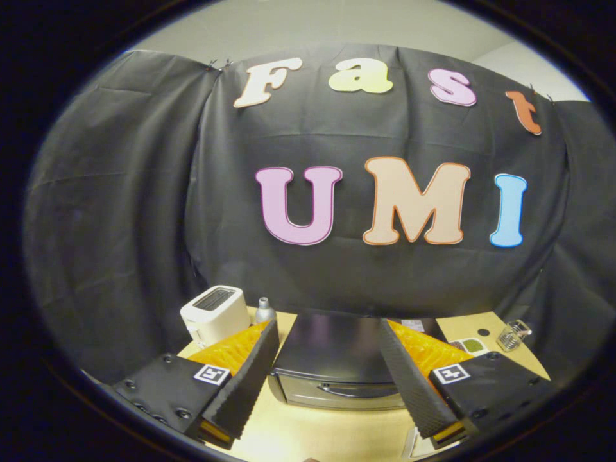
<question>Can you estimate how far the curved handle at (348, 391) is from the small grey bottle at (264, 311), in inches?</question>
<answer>Somewhere around 13.0 inches.</answer>
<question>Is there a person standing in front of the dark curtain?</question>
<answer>No, nobody is visible in front of the curtain.</answer>
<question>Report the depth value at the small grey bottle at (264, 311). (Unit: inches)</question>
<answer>I'd say 19.7 inches.</answer>
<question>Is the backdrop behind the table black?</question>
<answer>Yes, it's black fabric.</answer>
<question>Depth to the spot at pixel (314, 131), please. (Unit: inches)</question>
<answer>It's about 25.2 inches away.</answer>
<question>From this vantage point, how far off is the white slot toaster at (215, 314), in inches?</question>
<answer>Close to 18.0 inches.</answer>
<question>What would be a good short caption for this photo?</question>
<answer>Robot gripper facing a tabletop and colorful letters</answer>
